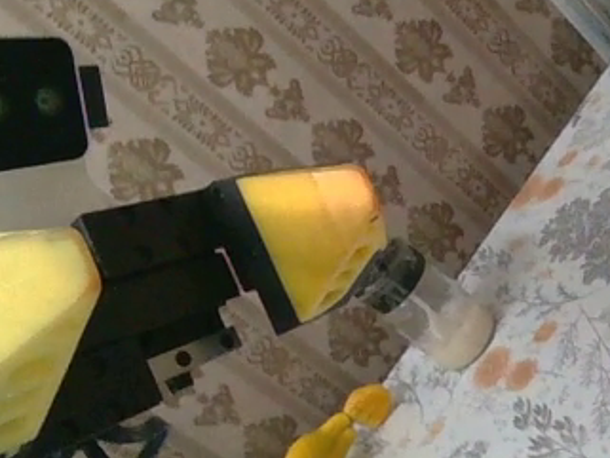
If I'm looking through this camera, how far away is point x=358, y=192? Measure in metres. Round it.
Close to 0.24 m.
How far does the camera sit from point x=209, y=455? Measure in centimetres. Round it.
Its depth is about 76 cm.
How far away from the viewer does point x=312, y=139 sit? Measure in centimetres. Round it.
Roughly 77 cm from the viewpoint.
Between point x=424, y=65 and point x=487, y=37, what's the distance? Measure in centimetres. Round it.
That's roughly 8 cm.
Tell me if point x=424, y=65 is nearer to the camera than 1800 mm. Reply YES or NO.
YES
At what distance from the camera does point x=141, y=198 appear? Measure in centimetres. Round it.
It's about 73 cm away.
